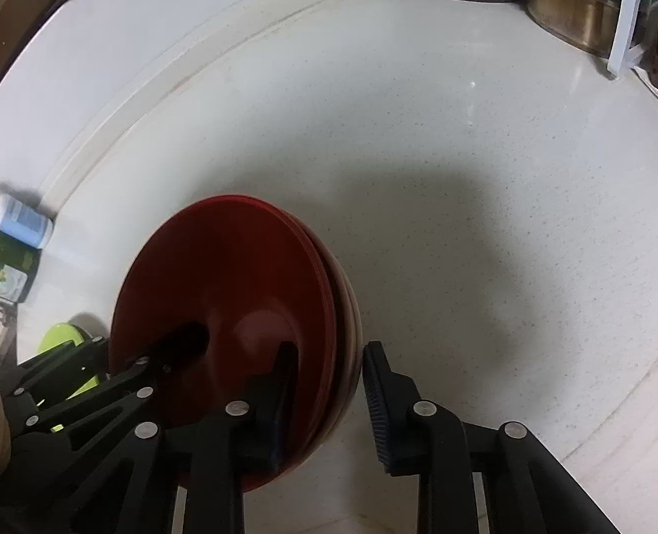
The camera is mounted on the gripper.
The camera sees the spot at pixel (569, 225) at a depth of 13.2 cm.
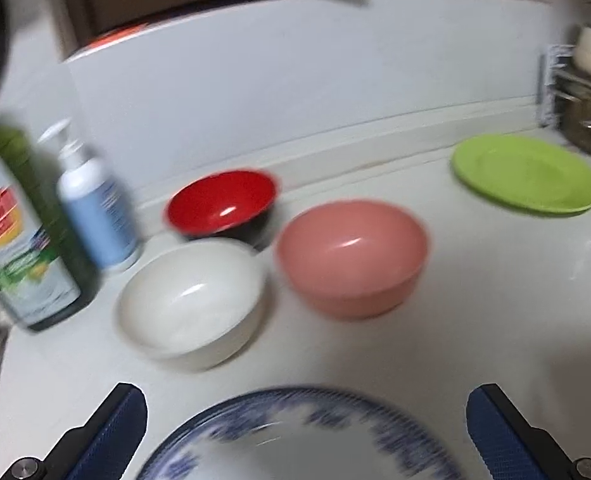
The camera sees the spot at pixel (249, 206) at a depth of 38.7 cm.
